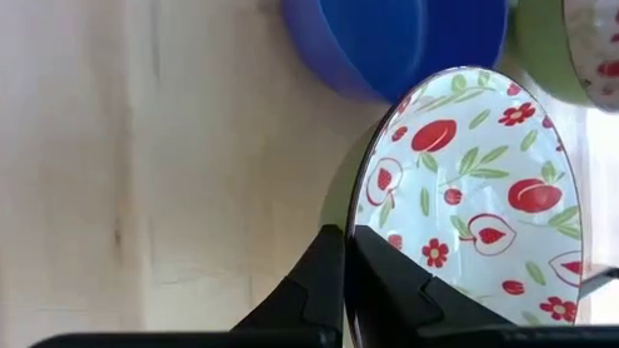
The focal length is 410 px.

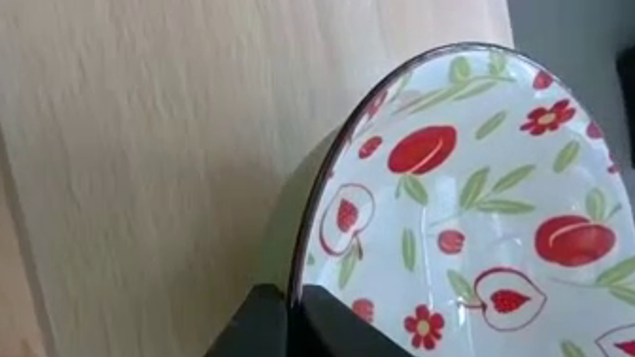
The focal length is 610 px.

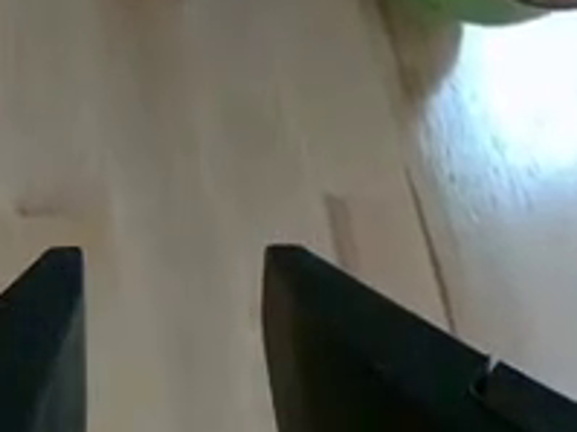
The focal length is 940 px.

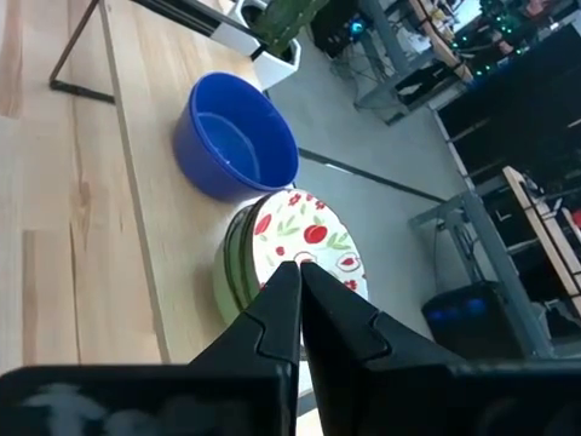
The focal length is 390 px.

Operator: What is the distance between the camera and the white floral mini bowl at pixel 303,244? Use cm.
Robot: 32.6 cm.
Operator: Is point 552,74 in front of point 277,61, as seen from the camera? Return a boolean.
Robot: False
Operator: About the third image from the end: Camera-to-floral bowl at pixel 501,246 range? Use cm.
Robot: 16.8 cm.
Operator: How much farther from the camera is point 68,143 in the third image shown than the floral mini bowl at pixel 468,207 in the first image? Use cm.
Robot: 14.5 cm.
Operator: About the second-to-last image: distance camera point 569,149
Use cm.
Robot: 45.0 cm.
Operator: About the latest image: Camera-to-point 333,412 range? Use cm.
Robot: 7.7 cm.
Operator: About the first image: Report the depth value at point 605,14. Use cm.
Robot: 28.3 cm.
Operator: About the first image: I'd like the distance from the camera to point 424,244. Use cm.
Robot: 15.8 cm.
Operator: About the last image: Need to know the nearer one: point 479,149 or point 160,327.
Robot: Point 160,327.
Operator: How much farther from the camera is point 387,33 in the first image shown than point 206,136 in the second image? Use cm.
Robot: 6.4 cm.
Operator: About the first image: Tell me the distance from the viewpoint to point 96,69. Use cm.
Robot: 14.9 cm.
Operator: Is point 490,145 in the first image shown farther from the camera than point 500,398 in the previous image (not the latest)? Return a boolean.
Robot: True
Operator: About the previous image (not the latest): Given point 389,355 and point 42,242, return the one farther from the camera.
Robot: Point 42,242.
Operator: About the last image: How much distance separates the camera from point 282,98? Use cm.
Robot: 258.0 cm.
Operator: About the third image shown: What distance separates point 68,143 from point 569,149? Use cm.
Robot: 24.1 cm.
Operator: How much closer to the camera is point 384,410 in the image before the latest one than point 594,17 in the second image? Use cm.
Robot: 237.9 cm.
